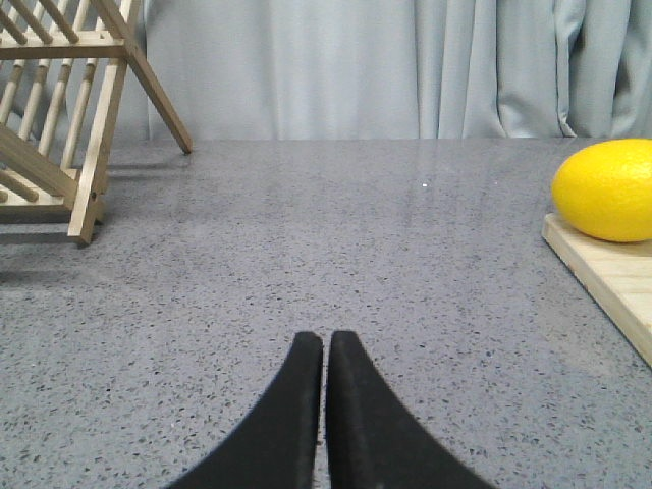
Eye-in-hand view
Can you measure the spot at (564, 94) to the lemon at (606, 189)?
0.392 m

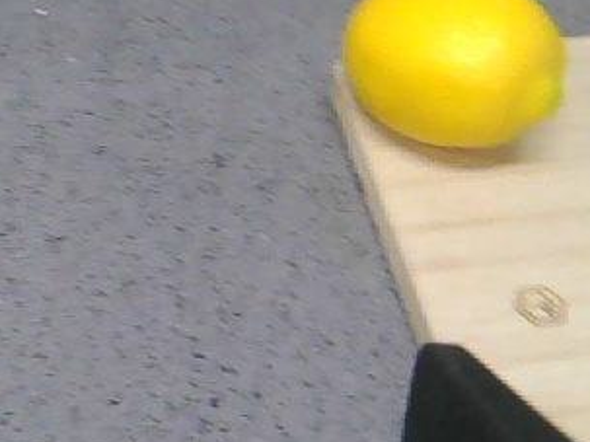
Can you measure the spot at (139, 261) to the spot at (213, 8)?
0.158 m

